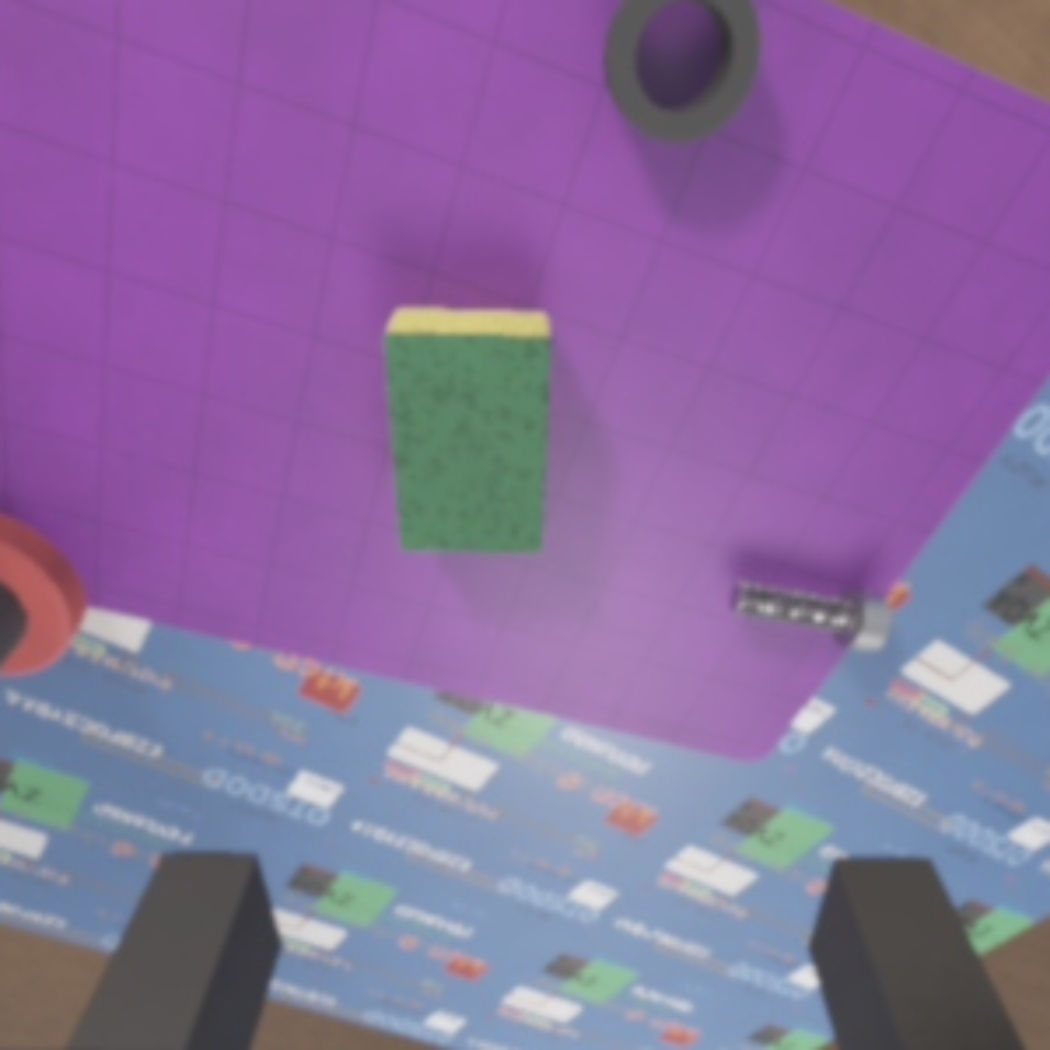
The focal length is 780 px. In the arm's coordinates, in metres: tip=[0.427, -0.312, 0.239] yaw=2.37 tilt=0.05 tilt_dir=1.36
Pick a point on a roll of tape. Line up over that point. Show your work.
Roll of tape: at (729, 68)
Where the gripper would land: (528, 366)
Offset right in the image ≈ 0.067 m
Offset up in the image ≈ 0.095 m
Image right, in the arm's axes = (cos(yaw), sin(yaw)) = (cos(2.37), sin(2.37)) = (-0.717, 0.697)
Image up, in the arm's axes = (-sin(yaw), cos(yaw)) = (-0.697, -0.717)
Move = offset right * image right + offset up * image up = 0.067 * (-0.717, 0.697) + 0.095 * (-0.697, -0.717) = (-0.114, -0.021) m
Target = tip + move = (0.427, -0.312) + (-0.114, -0.021) = (0.313, -0.333) m
Length of the move = sqrt((-0.114)^2 + (-0.021)^2) = 0.116 m
Lined up already (within 0.02 m)? 0.116 >= 0.02, so no
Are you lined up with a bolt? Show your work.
Bolt: at (841, 614)
Where the gripper would land: (528, 366)
Offset right in the image ≈ 0.152 m
Offset up in the image ≈ -0.134 m
Image right, in the arm's axes = (cos(yaw), sin(yaw)) = (cos(2.37), sin(2.37)) = (-0.717, 0.697)
Image up, in the arm's axes = (-sin(yaw), cos(yaw)) = (-0.697, -0.717)
Move = offset right * image right + offset up * image up = 0.152 * (-0.717, 0.697) + (-0.134) * (-0.697, -0.717) = (-0.016, 0.202) m
Target = tip + move = (0.427, -0.312) + (-0.016, 0.202) = (0.411, -0.110) m
Length of the move = sqrt((-0.016)^2 + 0.202^2) = 0.203 m
Lined up (within 0.02 m)? 0.203 >= 0.02, so no
